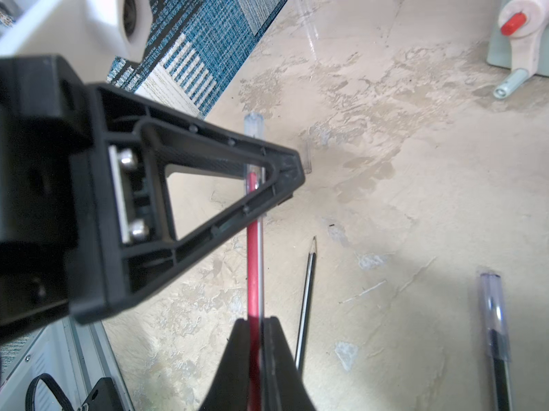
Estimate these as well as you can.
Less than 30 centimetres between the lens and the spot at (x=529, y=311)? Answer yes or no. yes
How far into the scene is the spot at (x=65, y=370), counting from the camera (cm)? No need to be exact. 31 centimetres
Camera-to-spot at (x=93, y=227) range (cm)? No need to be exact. 6 centimetres
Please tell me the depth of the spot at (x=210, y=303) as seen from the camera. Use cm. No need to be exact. 25 centimetres
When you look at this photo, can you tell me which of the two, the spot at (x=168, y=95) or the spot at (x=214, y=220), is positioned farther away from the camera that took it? the spot at (x=168, y=95)
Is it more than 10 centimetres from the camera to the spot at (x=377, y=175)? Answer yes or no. yes
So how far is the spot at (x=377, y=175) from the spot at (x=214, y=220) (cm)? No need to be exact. 20 centimetres
